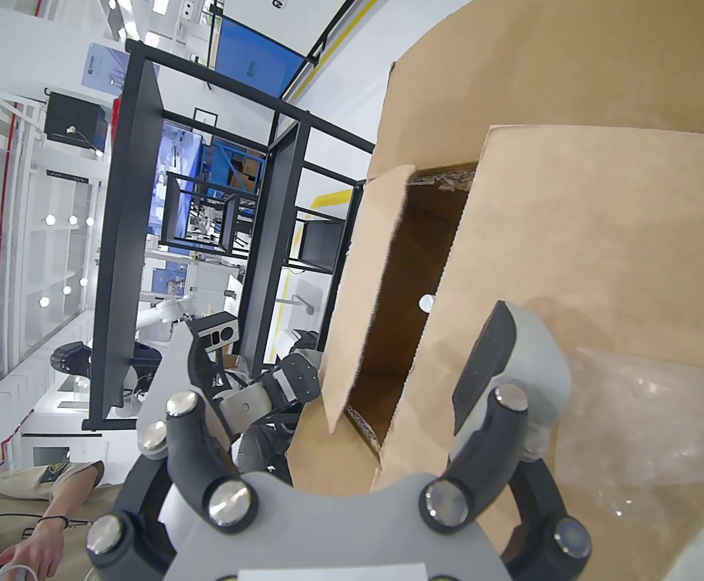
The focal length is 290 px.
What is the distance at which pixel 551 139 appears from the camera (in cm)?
13.8

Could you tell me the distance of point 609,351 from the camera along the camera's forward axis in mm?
109

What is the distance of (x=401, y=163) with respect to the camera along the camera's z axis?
10.32 inches

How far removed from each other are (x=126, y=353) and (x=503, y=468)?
93.4 centimetres

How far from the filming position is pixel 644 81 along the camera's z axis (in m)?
0.11

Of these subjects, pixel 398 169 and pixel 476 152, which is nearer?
pixel 476 152

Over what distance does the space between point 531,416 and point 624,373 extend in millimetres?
63

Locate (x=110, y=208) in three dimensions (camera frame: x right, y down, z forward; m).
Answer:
(-0.450, -0.149, 0.523)

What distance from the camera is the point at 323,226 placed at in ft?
5.72

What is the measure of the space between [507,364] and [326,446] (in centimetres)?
26.8

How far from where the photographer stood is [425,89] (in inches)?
9.43

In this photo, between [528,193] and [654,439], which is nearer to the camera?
[654,439]

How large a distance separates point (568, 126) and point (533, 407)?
136 millimetres

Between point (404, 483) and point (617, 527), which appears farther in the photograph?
point (617, 527)

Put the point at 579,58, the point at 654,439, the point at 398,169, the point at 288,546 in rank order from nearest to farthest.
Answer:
the point at 288,546 → the point at 654,439 → the point at 579,58 → the point at 398,169

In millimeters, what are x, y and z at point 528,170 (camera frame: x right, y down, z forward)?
(91, -61, 146)

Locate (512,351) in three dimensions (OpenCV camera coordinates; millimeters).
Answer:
(43, 17, 78)

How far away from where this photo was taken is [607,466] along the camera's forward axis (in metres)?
0.10

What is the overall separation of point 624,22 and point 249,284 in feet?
2.92

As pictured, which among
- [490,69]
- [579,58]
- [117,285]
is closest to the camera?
[579,58]

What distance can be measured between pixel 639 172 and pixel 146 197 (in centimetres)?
89.5

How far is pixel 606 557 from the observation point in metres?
0.10

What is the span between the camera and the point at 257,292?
2.578ft
